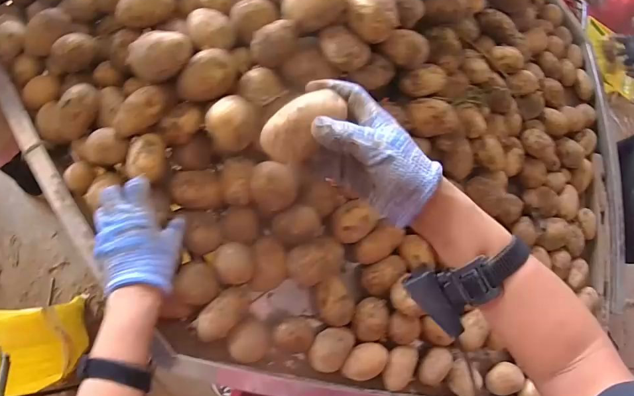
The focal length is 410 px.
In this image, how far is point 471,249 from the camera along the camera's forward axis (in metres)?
0.313

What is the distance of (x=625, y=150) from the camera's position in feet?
2.220

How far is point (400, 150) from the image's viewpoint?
1.032ft

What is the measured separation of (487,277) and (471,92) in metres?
0.354

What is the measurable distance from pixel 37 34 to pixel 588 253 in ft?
3.274

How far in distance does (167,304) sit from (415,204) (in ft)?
1.003

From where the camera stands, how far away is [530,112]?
2.049 ft

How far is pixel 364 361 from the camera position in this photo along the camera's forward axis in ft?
1.599

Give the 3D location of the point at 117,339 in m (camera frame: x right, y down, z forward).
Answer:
(-0.176, 0.121, 0.313)

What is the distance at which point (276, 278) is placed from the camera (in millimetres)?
489

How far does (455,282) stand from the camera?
327mm

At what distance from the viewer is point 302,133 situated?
1.097 feet

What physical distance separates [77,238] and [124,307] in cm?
14.1

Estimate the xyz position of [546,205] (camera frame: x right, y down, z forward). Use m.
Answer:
(0.385, 0.001, 0.609)

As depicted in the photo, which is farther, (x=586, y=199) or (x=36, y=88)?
(x=586, y=199)

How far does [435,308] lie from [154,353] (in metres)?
0.323

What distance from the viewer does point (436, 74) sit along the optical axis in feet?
1.641

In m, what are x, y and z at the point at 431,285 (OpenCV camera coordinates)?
(0.103, 0.076, 0.349)

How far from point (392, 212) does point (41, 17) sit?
0.517m
